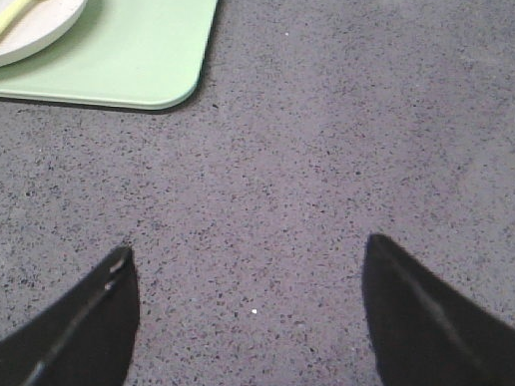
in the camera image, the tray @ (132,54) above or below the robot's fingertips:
above
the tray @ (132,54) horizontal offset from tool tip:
0.11 meters left
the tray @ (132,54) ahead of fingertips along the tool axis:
0.34 meters
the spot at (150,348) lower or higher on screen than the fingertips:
lower
